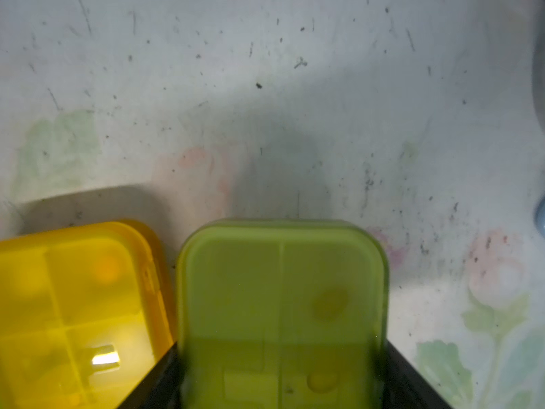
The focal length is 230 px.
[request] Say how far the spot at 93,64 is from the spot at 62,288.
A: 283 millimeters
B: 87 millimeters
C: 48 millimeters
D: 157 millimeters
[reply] B
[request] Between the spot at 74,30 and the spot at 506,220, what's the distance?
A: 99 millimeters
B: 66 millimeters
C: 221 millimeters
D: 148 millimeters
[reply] C
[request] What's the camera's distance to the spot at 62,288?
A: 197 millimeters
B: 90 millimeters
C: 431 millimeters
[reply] B
